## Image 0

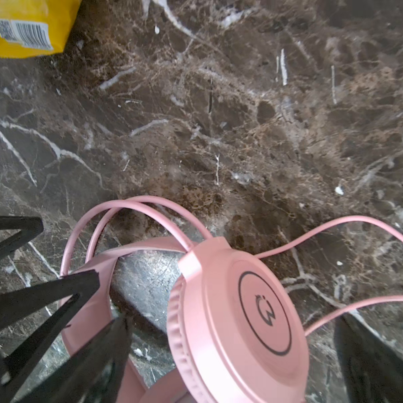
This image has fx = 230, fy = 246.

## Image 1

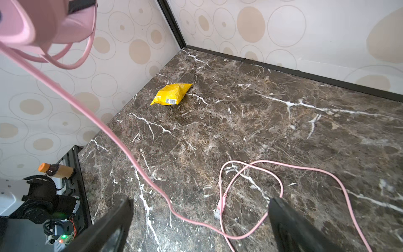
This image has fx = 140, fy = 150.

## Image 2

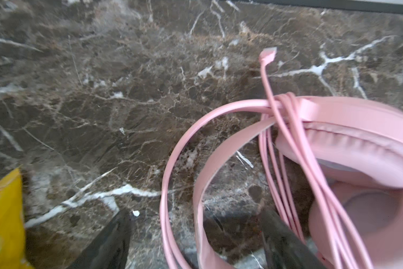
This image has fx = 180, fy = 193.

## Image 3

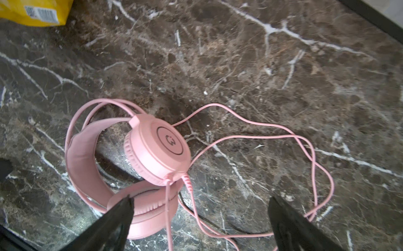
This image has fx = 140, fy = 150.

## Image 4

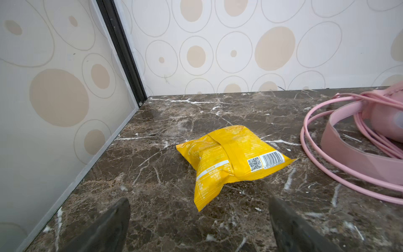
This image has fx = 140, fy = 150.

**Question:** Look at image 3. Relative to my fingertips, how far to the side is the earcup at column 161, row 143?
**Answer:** left: 5.2 cm

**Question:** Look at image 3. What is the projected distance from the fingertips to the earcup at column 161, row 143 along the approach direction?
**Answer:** approximately 9.9 cm

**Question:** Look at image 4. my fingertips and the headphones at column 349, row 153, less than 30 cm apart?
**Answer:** yes

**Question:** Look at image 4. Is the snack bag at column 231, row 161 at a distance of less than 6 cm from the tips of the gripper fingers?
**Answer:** no

